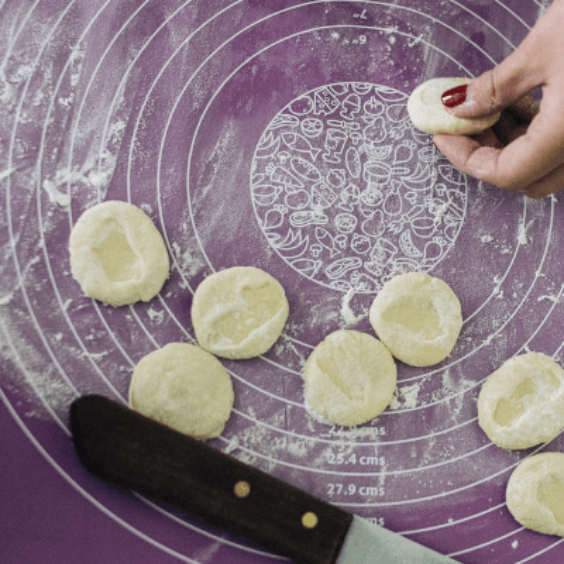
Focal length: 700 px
The span of the flattened dough round at pixel (117, 254) from edge to edge is 4cm.
